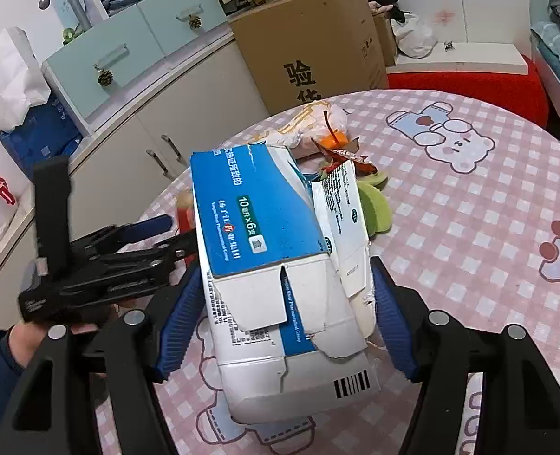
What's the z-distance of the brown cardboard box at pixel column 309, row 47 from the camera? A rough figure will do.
Looks like 81 centimeters.
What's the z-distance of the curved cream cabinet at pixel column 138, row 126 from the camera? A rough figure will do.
Looks like 74 centimeters.
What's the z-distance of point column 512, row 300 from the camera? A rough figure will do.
Looks like 14 centimeters.
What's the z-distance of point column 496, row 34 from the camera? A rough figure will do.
Looks like 86 centimeters.
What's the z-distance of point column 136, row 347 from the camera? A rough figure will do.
Looks like 7 centimeters.
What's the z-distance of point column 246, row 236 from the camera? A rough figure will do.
Looks like 10 centimeters.
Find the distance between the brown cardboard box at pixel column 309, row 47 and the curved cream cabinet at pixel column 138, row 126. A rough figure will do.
Roughly 61 centimeters.
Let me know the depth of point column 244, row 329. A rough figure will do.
It's roughly 9 centimeters from the lens.
